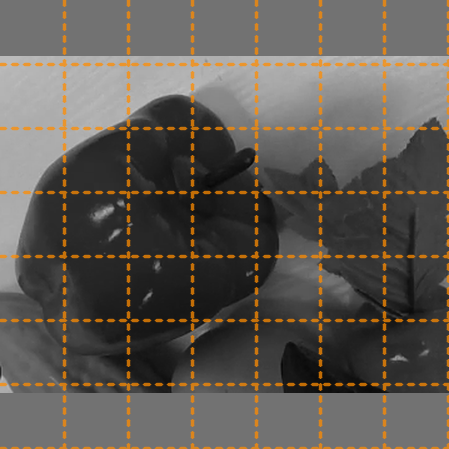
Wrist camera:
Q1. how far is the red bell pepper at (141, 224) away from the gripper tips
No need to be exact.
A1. 4 cm

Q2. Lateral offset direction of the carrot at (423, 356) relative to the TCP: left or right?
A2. right

